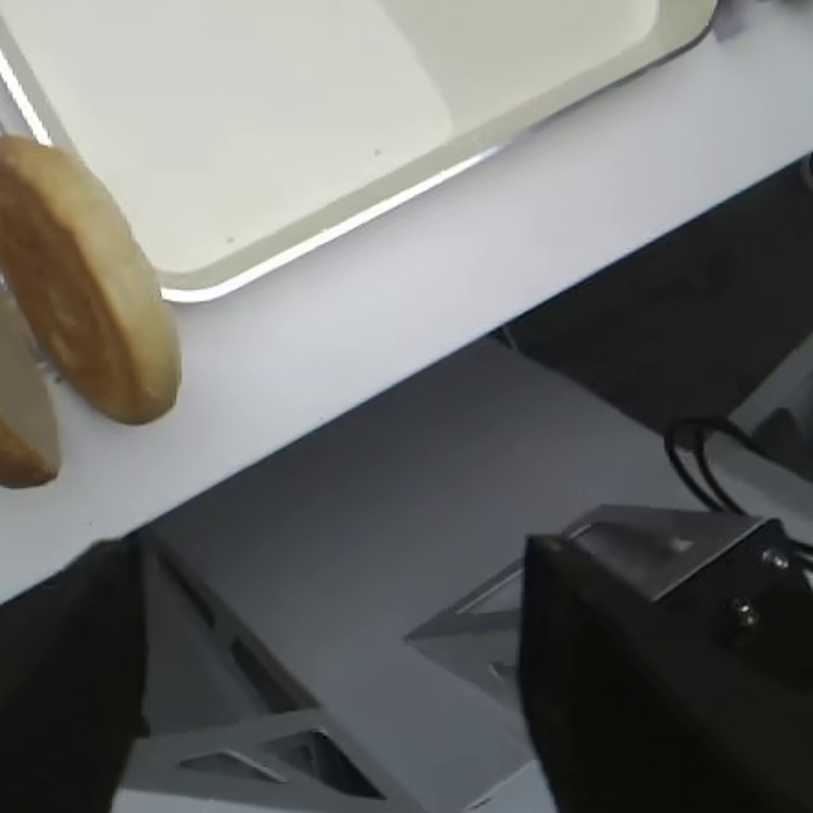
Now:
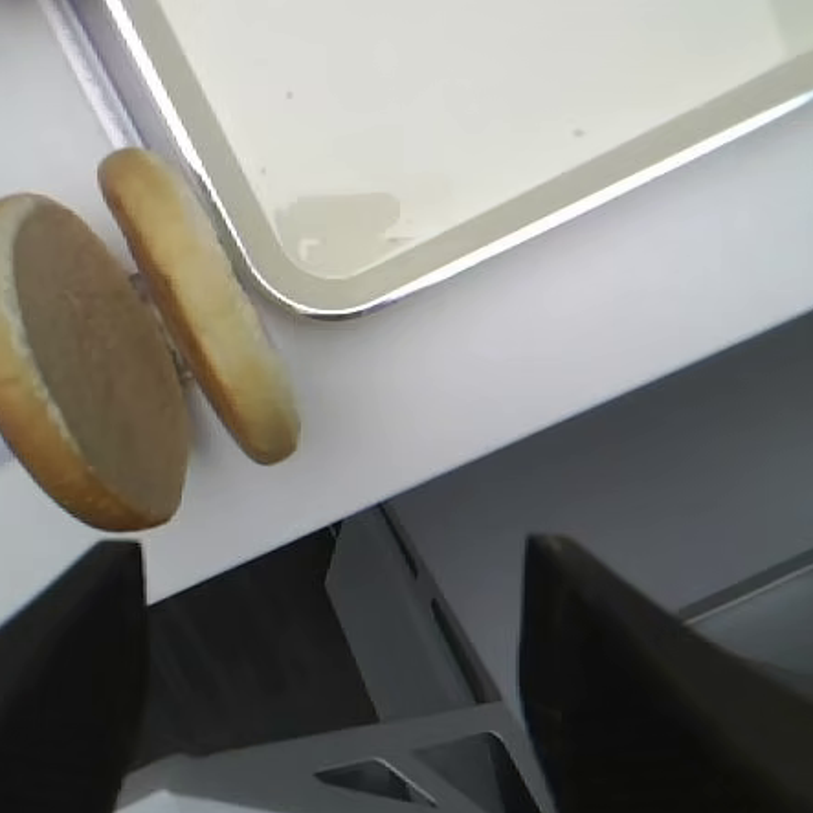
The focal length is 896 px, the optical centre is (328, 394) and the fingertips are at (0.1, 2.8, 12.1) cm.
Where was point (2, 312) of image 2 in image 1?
out of view
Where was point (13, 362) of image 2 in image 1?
out of view
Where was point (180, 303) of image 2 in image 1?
[82, 251]
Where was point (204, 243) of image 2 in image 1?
[106, 199]
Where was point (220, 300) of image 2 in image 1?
[124, 248]
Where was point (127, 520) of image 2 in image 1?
[24, 468]
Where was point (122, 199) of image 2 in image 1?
[15, 169]
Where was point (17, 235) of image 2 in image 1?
out of view
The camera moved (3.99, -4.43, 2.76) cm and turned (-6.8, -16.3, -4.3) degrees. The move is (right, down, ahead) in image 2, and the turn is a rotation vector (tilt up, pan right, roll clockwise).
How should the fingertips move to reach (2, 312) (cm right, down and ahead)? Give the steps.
Match in image 1: out of view, so can't triangulate
Depth by eye ≈ 19.6 cm
Right of the camera = (x − centre x) × depth ÷ focal length = (2 − 328) × 19.6 ÷ 896 = -7.1 cm
Down from the camera = (y − centre y) × depth ÷ focal length = (312 − 394) × 19.6 ÷ 896 = -1.8 cm
Offset = (right, down, depth) − fingertips = (-7.1, -1.8, 19.6) − (0.1, 2.8, 12.1) = (-7.2, -4.6, 7.5) cm
Between the fingers? no
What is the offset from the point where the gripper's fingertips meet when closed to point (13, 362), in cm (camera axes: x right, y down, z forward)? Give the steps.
Match in image 1: out of view, so can't triangulate
Depth by eye ≈ 19.4 cm
Right of the camera = (x − centre x) × depth ÷ focal length = (13 − 328) × 19.4 ÷ 896 = -6.8 cm
Down from the camera = (y − centre y) × depth ÷ focal length = (362 − 394) × 19.4 ÷ 896 = -0.7 cm
Offset = (right, down, depth) − fingertips = (-6.8, -0.7, 19.4) − (0.1, 2.8, 12.1) = (-6.9, -3.5, 7.3) cm
Between the fingers? no
